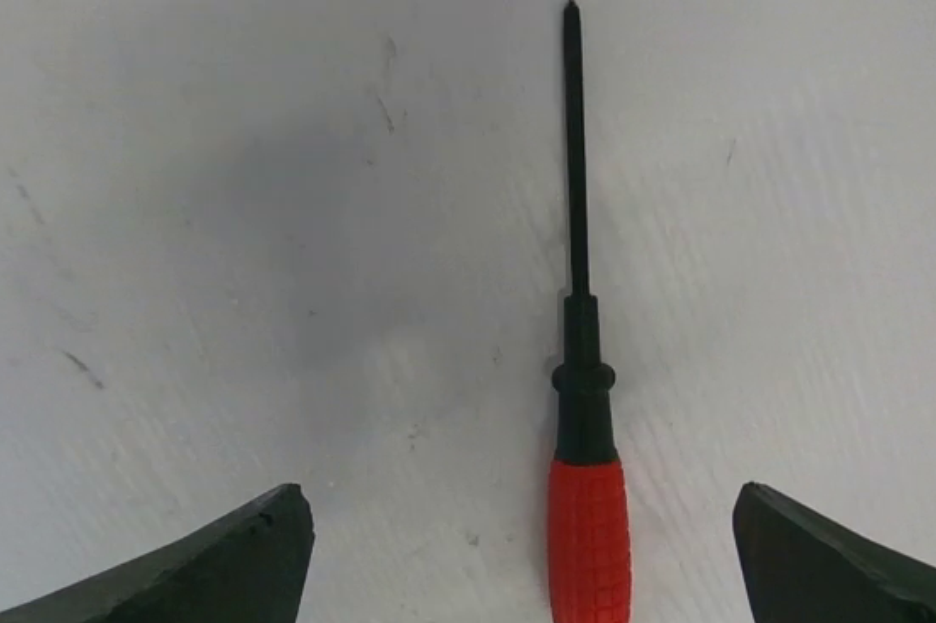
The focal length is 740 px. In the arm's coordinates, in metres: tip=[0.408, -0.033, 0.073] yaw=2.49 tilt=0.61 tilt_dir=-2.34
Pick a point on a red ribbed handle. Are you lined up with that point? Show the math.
Red ribbed handle: pixel (586, 488)
Going straight down, the gripper lands at: (511, 427)
Error right in the image ≈ 0.018 m
Error up in the image ≈ -0.012 m
Image right, in the arm's axes = (cos(yaw), sin(yaw)) = (cos(2.49), sin(2.49)) = (-0.795, 0.606)
Image up, in the arm's axes = (-sin(yaw), cos(yaw)) = (-0.606, -0.795)
Move = error right × image right + error up × image up = 0.018 × (-0.795, 0.606) + (-0.012) × (-0.606, -0.795) = (-0.007, 0.020) m
New position = tip + move = (0.408, -0.033) + (-0.007, 0.020) = (0.401, -0.013) m
Length of the move = √((-0.007)² + 0.020²) = 0.021 m
Lined up (within 0.02 m)? 0.021 ≥ 0.02, so no
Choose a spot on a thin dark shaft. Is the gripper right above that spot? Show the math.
Thin dark shaft: pixel (576, 151)
Going straight down, the gripper lands at: (511, 427)
Error right in the image ≈ 0.017 m
Error up in the image ≈ 0.071 m
Image right, in the arm's axes = (cos(yaw), sin(yaw)) = (cos(2.49), sin(2.49)) = (-0.795, 0.606)
Image up, in the arm's axes = (-sin(yaw), cos(yaw)) = (-0.606, -0.795)
Move = error right × image right + error up × image up = 0.017 × (-0.795, 0.606) + 0.071 × (-0.606, -0.795) = (-0.057, -0.046) m
New position = tip + move = (0.408, -0.033) + (-0.057, -0.046) = (0.351, -0.079) m
Length of the move = √((-0.057)² + (-0.046)²) = 0.073 m
Lined up (within 0.02 m)? 0.073 ≥ 0.02, so no
